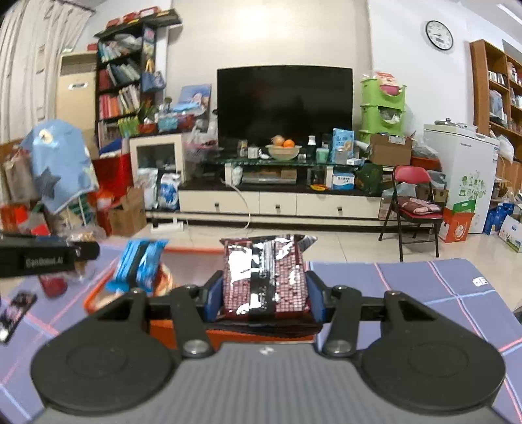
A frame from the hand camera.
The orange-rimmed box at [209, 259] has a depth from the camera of 0.381 m.
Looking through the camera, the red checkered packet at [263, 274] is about 0.123 m away.
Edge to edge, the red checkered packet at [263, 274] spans 0.042 m.
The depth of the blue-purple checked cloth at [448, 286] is 0.407 m.
